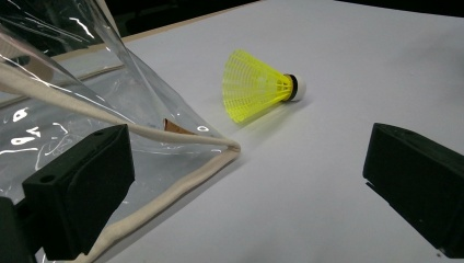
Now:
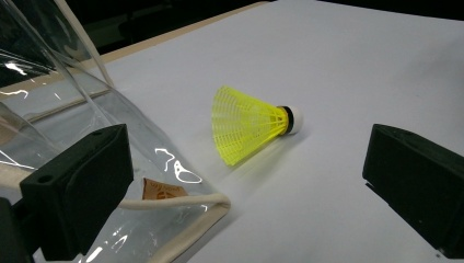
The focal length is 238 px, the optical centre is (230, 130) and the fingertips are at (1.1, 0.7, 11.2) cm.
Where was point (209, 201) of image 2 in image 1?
[222, 142]
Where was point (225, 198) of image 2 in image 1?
[236, 143]
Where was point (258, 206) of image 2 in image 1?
[265, 154]
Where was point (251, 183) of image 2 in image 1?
[258, 137]
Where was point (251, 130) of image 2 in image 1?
[258, 95]
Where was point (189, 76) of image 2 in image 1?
[200, 54]
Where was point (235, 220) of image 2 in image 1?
[244, 164]
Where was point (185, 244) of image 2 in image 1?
[201, 178]
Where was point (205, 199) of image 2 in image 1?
[218, 140]
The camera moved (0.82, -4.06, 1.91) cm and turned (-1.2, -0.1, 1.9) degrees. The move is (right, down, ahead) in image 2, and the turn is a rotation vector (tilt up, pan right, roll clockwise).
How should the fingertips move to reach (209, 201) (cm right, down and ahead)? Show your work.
Same point in image 1: (222, 142)
Lens distortion: small
With the camera's turn undone = (222, 142) rotated by (1.2, 0.1, -1.9) degrees = (223, 137)
Parallax in y = 137 − 201 = -64 px
Pixels from centre = 137 − 130 = 7 px
Depth = (focal length × move down − pixels from centre × move ahead) ÷ parallax = (238 × (-4.06) − 7 × 1.91) ÷ (-64) = (-966.28 − 13.37) ÷ (-64) = -979.65 ÷ (-64) = 15.3 cm
Right of the camera = (x − centre x) × depth ÷ focal length = (209 − 230) × 15.3 ÷ 238 = -1.4 cm
Down from the camera = (y − centre y) × depth ÷ focal length = (201 − 130) × 15.3 ÷ 238 = 4.6 cm
From the fingertips = (right, down, depth) − fingertips = (-1.4, 4.6, 15.3) − (1.1, 0.7, 11.2) = (-2.5, 3.9, 4.1) cm
If I closed now, would that point be between the fingertips? no
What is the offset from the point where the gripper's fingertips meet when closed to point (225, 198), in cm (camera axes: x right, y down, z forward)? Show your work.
Same point in image 1: (236, 143)
Lens distortion: small
With the camera's turn undone = (236, 143) rotated by (1.2, 0.1, -1.9) degrees = (237, 138)
Parallax in y = 138 − 198 = -60 px
Pixels from centre = 138 − 130 = 8 px
Depth = (focal length × move down − pixels from centre × move ahead) ÷ parallax = (238 × (-4.06) − 8 × 1.91) ÷ (-60) = (-966.28 − 15.28) ÷ (-60) = -981.56 ÷ (-60) = 16.4 cm
Right of the camera = (x − centre x) × depth ÷ focal length = (225 − 230) × 16.4 ÷ 238 = -0.3 cm
Down from the camera = (y − centre y) × depth ÷ focal length = (198 − 130) × 16.4 ÷ 238 = 4.7 cm
From the fingertips = (right, down, depth) − fingertips = (-0.3, 4.7, 16.4) − (1.1, 0.7, 11.2) = (-1.4, 4.0, 5.2) cm
If I closed now, would that point be between the fingertips? no
